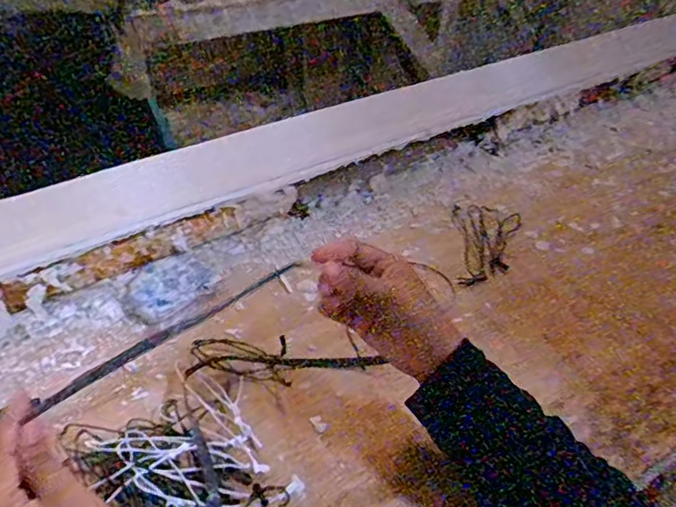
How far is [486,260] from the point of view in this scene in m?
0.66

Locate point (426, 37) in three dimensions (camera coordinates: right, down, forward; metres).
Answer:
(0.294, -0.717, 1.844)

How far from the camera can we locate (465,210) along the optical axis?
727mm

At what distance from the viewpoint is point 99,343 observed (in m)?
0.55

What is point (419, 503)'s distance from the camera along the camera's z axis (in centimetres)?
43.1

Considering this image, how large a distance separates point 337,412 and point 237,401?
0.09 meters

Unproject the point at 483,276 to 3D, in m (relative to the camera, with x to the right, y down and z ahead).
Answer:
(0.166, 0.026, 0.633)

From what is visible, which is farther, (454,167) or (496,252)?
(454,167)

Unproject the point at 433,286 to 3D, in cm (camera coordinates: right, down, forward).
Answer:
(10.6, 3.7, 61.9)

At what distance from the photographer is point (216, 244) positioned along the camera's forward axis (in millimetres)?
653

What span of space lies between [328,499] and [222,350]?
6.92 inches

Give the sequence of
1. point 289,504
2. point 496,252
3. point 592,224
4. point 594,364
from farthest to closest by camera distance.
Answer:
1. point 592,224
2. point 496,252
3. point 594,364
4. point 289,504

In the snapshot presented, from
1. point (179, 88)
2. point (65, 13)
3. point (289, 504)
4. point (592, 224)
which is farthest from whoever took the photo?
point (179, 88)

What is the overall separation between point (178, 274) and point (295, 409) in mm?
201

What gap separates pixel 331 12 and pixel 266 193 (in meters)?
1.09

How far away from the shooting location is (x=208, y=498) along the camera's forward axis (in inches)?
16.29

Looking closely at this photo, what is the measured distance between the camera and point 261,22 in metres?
1.52

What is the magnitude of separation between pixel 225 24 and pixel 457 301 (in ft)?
3.65

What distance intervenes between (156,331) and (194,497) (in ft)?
0.64

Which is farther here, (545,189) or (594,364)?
(545,189)

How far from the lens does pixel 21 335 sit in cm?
54.5

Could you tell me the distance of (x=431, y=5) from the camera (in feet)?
5.92
